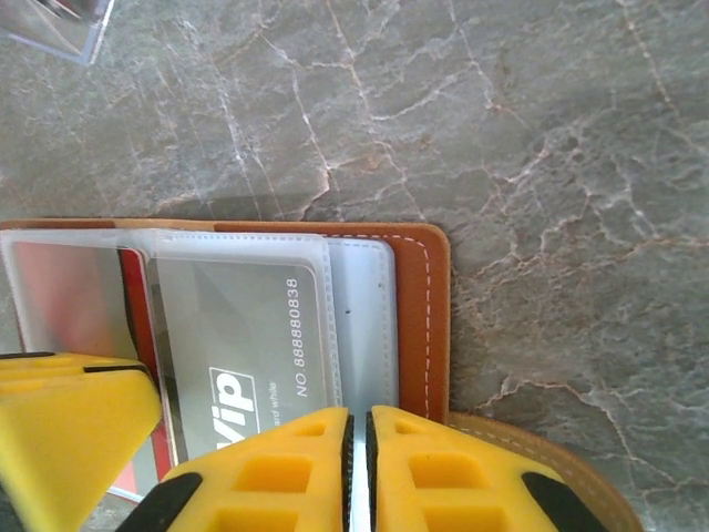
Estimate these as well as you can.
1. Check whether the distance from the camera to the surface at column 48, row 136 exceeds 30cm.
no
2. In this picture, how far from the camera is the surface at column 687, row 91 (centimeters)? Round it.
7
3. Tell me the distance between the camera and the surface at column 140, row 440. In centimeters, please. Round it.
11
